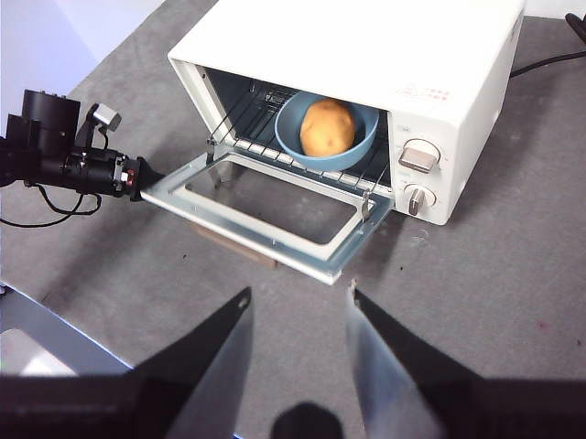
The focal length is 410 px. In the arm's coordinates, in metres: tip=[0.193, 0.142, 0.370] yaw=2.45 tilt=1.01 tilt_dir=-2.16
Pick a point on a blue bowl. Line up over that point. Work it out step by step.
Blue bowl: at (359, 151)
Where the gripper would land: below the image
Offset right in the image ~ 0.033 m
Offset up in the image ~ 0.272 m
Image right, in the arm's axes = (cos(yaw), sin(yaw)) = (cos(2.45), sin(2.45)) = (-0.770, 0.638)
Image up, in the arm's axes = (-sin(yaw), cos(yaw)) = (-0.638, -0.770)
Move = offset right * image right + offset up * image up = 0.033 * (-0.770, 0.638) + 0.272 * (-0.638, -0.770) = (-0.199, -0.188) m
New position = tip + move = (0.193, 0.142) + (-0.199, -0.188) = (-0.006, -0.046) m
Distance to move = sqrt((-0.199)**2 + (-0.188)**2) = 0.274 m
Lined up already (within 0.02 m)? 0.274 >= 0.02, so no
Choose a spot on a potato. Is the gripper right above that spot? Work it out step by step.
Potato: at (328, 127)
Where the gripper would land: below the image
Offset right in the image ~ 0.000 m
Offset up in the image ~ 0.304 m
Image right, in the arm's axes = (cos(yaw), sin(yaw)) = (cos(2.45), sin(2.45)) = (-0.770, 0.638)
Image up, in the arm's axes = (-sin(yaw), cos(yaw)) = (-0.638, -0.770)
Move = offset right * image right + offset up * image up = 0.000 * (-0.770, 0.638) + 0.304 * (-0.638, -0.770) = (-0.194, -0.234) m
New position = tip + move = (0.193, 0.142) + (-0.194, -0.234) = (-0.001, -0.092) m
Distance to move = sqrt((-0.194)**2 + (-0.234)**2) = 0.304 m
Lined up (within 0.02 m)? 0.304 >= 0.02, so no
